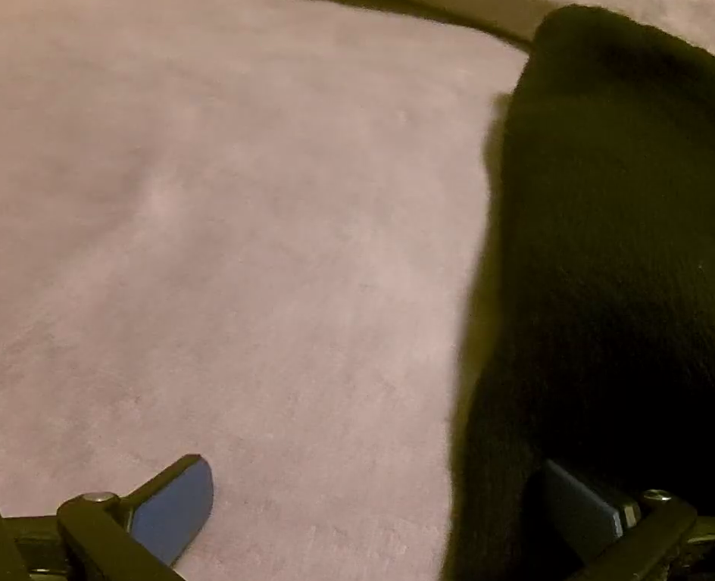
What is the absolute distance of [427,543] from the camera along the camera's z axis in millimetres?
142

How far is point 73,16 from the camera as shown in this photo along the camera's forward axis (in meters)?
0.317

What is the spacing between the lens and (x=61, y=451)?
5.46 inches

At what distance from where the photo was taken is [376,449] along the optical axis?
0.159 metres

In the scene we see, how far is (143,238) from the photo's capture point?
19.8 cm

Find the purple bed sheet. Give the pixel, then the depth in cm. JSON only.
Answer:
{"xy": [106, 244], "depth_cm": 19.2}

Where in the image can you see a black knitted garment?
(659, 282)

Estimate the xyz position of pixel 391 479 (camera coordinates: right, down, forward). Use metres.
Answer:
(0.010, 0.053, 0.154)

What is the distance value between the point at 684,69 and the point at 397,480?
0.216m

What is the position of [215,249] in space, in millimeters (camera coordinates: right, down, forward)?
(-51, -15, 200)

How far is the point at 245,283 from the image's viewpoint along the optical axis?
0.192 meters

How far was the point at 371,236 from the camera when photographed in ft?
0.718

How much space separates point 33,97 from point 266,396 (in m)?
0.212

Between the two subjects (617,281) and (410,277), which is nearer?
(617,281)

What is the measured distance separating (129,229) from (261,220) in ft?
0.166

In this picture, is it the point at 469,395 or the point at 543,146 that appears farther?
the point at 543,146

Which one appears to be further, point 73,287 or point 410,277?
point 410,277

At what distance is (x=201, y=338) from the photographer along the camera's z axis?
174 millimetres

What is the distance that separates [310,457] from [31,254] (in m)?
0.126
